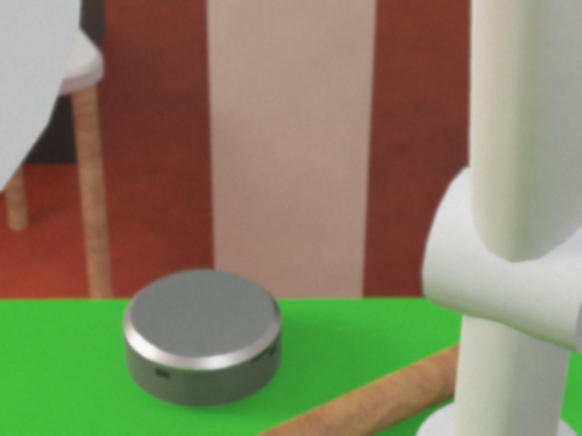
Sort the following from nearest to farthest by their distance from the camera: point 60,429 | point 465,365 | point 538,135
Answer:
point 538,135
point 465,365
point 60,429

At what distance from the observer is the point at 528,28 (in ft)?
1.60

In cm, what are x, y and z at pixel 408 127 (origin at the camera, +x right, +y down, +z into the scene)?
(20.1, -15.5, 238.2)

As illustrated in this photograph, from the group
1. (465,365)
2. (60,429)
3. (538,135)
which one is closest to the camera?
(538,135)

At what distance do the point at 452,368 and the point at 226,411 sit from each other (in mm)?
120

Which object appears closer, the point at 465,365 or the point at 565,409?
the point at 465,365

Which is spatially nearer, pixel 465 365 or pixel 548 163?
pixel 548 163

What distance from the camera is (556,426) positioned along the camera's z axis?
63.8cm

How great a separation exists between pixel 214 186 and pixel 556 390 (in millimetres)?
1163

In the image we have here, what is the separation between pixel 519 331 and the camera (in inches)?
23.23

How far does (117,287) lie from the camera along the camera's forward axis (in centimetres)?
199.9

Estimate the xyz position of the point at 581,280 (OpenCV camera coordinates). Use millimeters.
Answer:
(116, 25, 556)

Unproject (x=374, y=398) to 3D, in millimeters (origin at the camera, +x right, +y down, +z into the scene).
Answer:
(42, 91, 705)

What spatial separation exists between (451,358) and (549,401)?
11.7 centimetres

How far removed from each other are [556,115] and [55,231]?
1665 millimetres

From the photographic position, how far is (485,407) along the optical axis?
61.9 cm

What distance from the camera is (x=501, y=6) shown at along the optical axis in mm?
488

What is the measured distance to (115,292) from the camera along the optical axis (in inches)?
78.27

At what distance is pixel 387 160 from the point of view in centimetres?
229.3

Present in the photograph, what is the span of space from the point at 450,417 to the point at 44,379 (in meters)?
0.22

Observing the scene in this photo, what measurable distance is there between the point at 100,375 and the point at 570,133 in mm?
334

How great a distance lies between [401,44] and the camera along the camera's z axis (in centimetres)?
264.1

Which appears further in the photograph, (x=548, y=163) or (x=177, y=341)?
(x=177, y=341)
